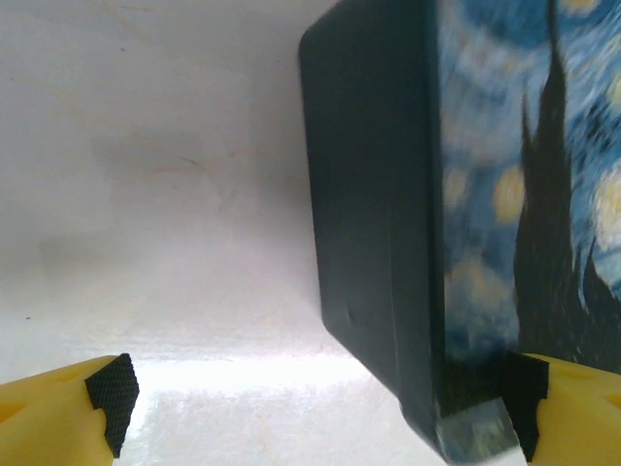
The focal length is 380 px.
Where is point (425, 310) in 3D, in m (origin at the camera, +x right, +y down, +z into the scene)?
(0.025, 0.017, 0.083)

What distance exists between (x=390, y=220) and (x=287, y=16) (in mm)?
86

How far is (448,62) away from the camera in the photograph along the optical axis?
0.236ft

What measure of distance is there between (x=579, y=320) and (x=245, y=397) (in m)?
0.12

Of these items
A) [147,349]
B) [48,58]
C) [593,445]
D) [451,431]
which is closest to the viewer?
[593,445]

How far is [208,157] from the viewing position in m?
0.13

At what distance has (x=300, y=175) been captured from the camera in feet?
0.47

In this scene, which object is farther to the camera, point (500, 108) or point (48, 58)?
point (48, 58)

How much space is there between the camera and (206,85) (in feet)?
0.41

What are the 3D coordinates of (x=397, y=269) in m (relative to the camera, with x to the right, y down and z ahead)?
(0.021, 0.009, 0.092)

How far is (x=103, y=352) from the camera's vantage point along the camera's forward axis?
5.04 inches

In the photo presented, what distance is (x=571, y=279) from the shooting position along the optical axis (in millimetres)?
94

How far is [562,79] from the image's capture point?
8.3cm

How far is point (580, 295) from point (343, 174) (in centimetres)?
7.1

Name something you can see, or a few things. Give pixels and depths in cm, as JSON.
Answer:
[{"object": "tin", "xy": [374, 194], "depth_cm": 9.8}]

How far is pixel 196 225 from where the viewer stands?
0.13 meters

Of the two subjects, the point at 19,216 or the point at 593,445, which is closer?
the point at 593,445

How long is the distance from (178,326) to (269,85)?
0.297 feet
